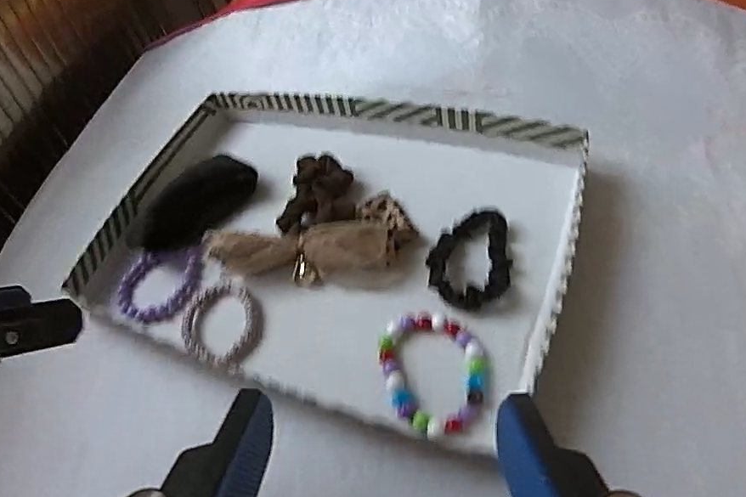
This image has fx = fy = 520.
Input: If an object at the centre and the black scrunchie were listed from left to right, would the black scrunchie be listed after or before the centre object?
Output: After
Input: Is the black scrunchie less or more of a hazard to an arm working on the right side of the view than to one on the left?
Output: More
